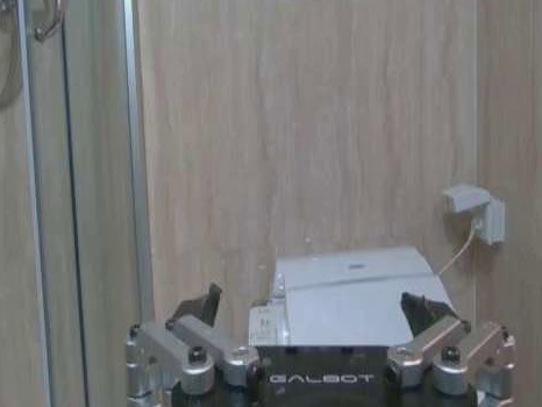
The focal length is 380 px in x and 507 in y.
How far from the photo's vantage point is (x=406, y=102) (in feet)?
3.817

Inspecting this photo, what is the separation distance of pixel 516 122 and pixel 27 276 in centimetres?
142.7

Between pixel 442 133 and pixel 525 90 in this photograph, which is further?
pixel 442 133

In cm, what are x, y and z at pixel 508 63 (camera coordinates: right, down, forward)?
(67.7, -29.9, 100.8)

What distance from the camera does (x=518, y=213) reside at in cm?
100.0

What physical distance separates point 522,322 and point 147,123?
1.158 metres

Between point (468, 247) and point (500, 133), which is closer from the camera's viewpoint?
point (500, 133)

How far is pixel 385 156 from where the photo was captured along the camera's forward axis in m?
1.178

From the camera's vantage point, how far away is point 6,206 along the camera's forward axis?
1.140 m

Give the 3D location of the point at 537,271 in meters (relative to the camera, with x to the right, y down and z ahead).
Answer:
(0.699, 0.134, 0.936)

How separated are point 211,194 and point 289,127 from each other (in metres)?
0.284

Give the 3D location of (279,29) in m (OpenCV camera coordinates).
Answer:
(0.028, -0.394, 1.125)

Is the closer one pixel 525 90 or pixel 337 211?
pixel 525 90

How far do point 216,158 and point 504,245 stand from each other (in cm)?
88.2

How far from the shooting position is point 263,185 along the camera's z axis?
1.171 metres

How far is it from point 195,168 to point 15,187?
1.677ft

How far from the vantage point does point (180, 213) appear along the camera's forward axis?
116.9 centimetres

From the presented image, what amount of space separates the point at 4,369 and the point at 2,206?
359 mm

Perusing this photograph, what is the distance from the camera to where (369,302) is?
83.6 cm

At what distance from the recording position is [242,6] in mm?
1117

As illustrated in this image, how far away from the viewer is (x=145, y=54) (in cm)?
112.6
